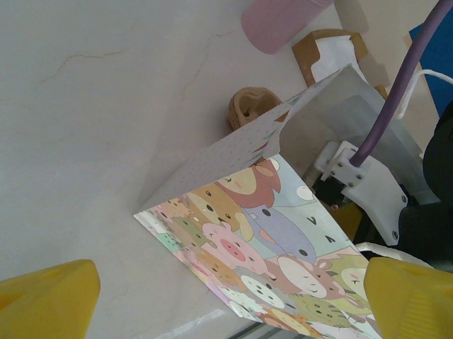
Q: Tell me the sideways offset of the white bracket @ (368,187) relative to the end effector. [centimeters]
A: right 9.8 cm
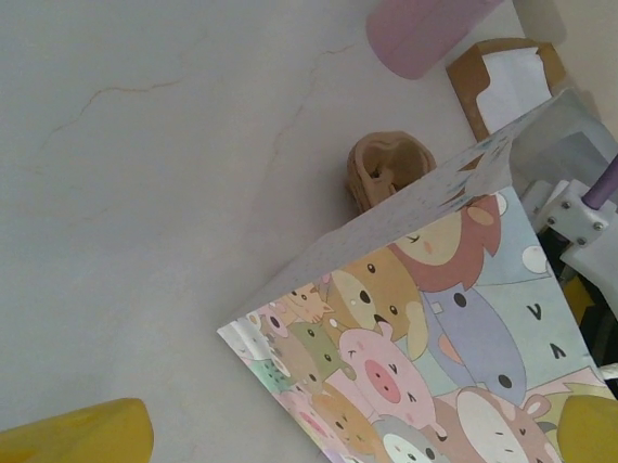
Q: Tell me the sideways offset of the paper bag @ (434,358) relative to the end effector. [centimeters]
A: right 3.4 cm
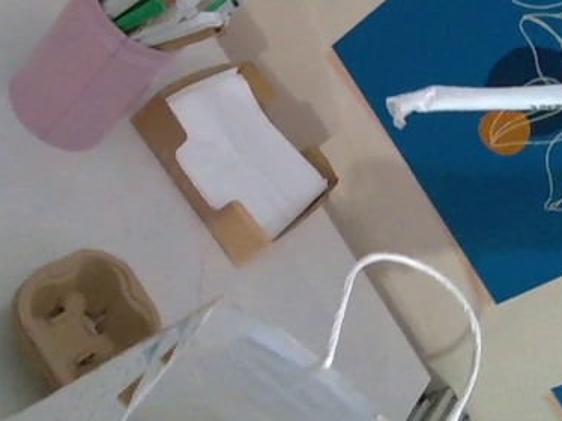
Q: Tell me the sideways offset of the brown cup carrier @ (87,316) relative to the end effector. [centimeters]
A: left 15.6 cm
